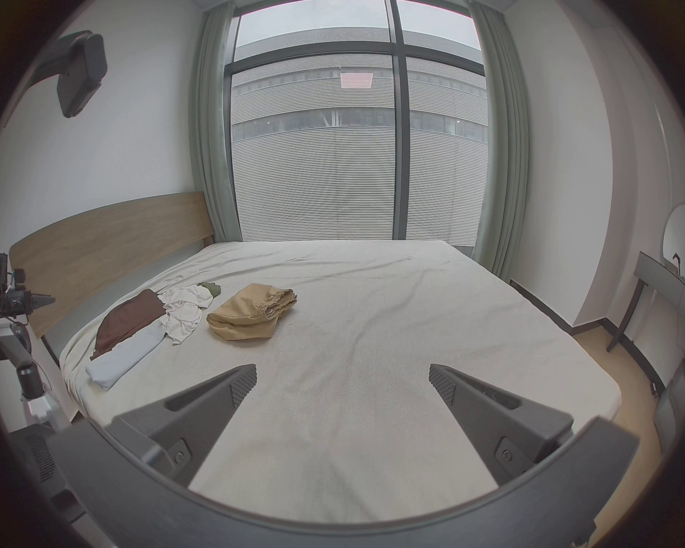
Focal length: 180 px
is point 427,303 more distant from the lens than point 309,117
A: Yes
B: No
B

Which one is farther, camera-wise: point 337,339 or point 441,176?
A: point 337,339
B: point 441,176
B

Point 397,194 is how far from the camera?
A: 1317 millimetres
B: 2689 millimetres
A

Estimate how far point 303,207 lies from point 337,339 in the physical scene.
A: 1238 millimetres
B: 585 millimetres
A

